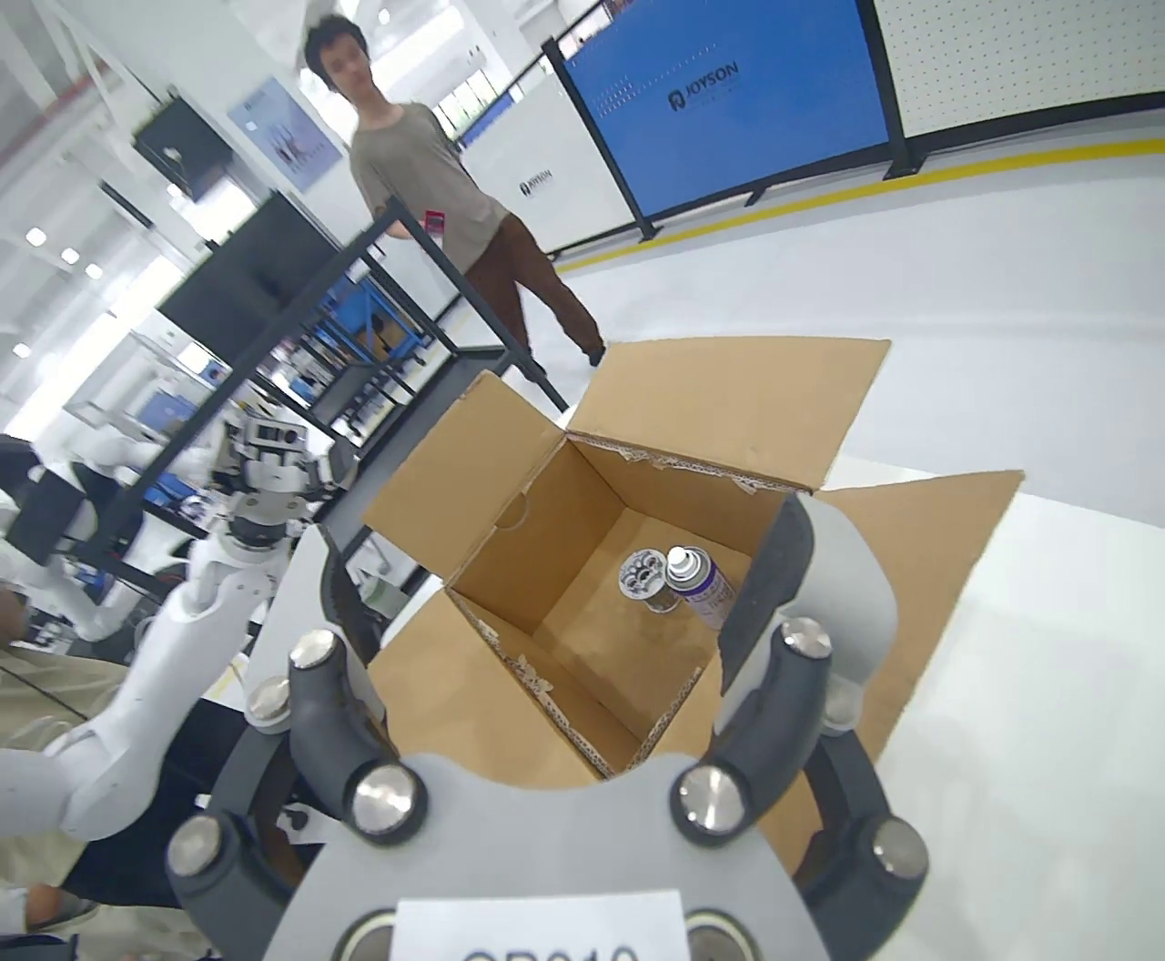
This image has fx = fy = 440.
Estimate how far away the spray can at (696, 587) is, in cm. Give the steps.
Actual size ≈ 4.0 cm
Edge pixels: (684, 599), (718, 567)
Size in the image = √((718 - 684)² + (599 - 567)²) = 47 px
Depth = focal length × actual size / size in the image = 440 × 4.0 / 47 = 37.4 cm
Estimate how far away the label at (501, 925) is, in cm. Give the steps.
Actual size ≈ 3.2 cm
Edge pixels: (395, 925), (684, 925)
Size in the image = 684 - 395 = 289 px
Depth = focal length × actual size / size in the image = 440 × 3.2 / 289 = 4.9 cm
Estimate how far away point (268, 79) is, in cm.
332.8
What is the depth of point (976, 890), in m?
0.247
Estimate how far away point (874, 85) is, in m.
1.569
